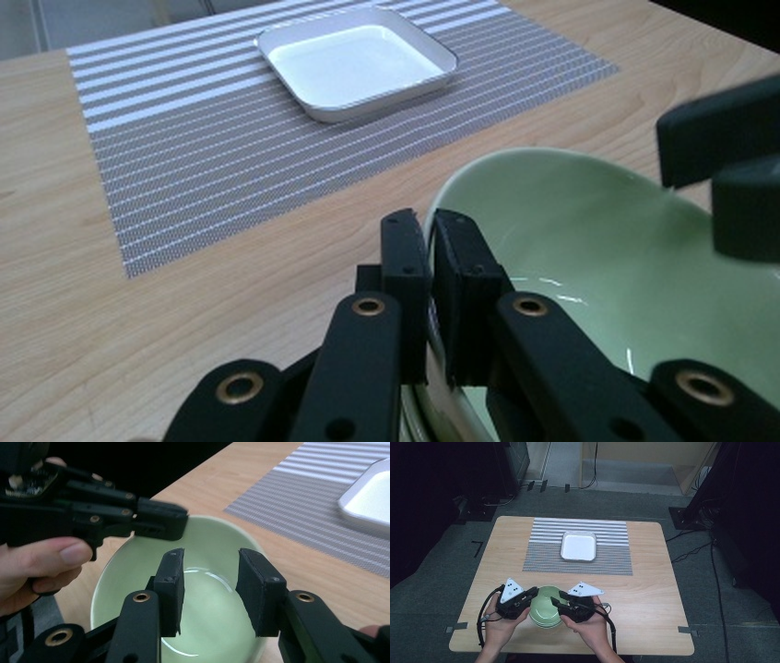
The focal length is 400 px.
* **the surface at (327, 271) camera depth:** 23.1 centimetres
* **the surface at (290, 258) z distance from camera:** 23.5 centimetres
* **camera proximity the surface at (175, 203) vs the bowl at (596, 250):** The bowl at (596, 250)
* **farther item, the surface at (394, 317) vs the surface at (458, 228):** The surface at (458, 228)
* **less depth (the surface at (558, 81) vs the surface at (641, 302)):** The surface at (641, 302)
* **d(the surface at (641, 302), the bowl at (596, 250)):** 2.8 centimetres
